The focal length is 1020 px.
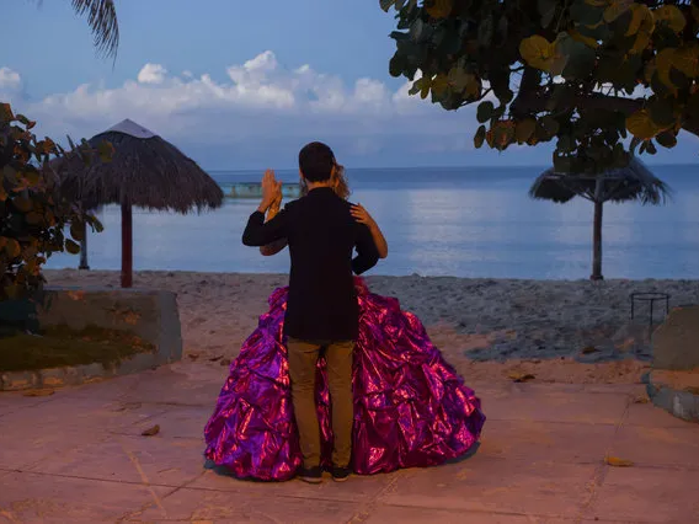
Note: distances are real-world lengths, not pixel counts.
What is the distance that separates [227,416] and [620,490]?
1.93m

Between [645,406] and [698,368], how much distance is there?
1.67 ft

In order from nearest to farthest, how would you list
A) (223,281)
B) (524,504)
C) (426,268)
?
(524,504)
(223,281)
(426,268)

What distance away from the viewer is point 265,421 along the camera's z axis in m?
4.99

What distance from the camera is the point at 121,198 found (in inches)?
577

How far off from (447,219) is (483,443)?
42.7 metres

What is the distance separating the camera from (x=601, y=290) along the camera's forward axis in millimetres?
14100

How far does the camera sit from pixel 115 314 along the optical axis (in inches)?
327

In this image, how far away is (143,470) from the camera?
5.22m

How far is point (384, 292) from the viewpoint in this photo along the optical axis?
49.3 ft

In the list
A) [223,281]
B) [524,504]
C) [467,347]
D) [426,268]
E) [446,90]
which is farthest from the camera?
[426,268]

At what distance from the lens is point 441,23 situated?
555 centimetres

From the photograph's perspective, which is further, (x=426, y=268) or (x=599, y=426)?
(x=426, y=268)

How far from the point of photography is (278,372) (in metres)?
5.03

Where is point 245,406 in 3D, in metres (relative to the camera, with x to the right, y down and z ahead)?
(-0.51, 0.71, 5.03)

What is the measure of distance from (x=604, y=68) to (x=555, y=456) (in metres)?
2.02

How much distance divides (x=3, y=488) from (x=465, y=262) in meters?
24.7

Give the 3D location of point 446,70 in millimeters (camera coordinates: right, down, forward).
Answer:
(528, -1045, 5571)

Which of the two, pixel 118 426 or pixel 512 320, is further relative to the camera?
pixel 512 320

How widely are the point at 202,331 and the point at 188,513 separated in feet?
24.0

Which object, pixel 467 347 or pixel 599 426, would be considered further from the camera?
pixel 467 347

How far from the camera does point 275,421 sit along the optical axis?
500 cm

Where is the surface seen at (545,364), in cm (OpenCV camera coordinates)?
(175, 92, 910)
